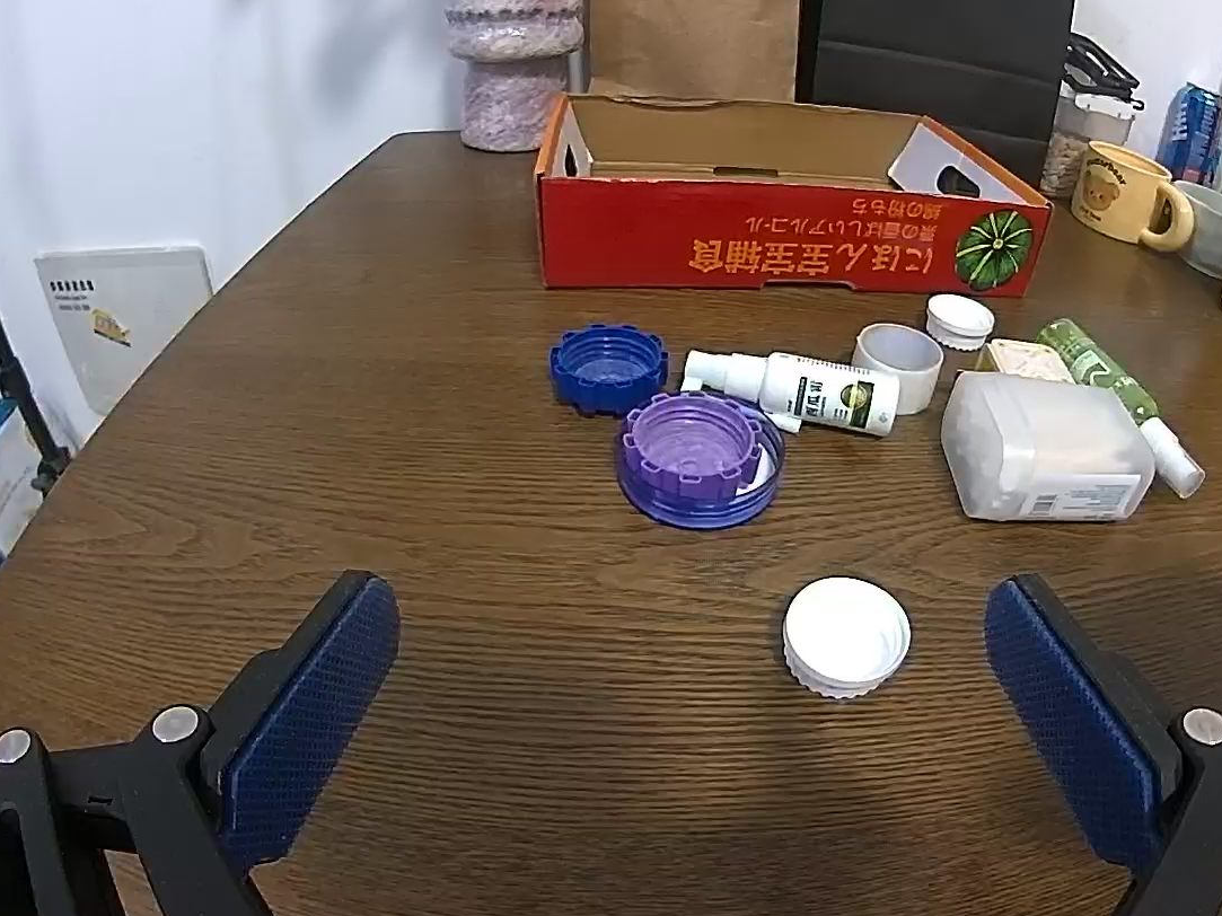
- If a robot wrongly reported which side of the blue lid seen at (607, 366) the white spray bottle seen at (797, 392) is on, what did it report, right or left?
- Left.
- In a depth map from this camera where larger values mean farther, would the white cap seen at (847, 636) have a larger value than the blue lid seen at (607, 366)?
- No.
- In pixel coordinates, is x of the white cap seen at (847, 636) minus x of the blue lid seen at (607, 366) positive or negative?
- Positive.
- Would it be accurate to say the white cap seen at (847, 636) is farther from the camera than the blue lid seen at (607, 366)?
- No.
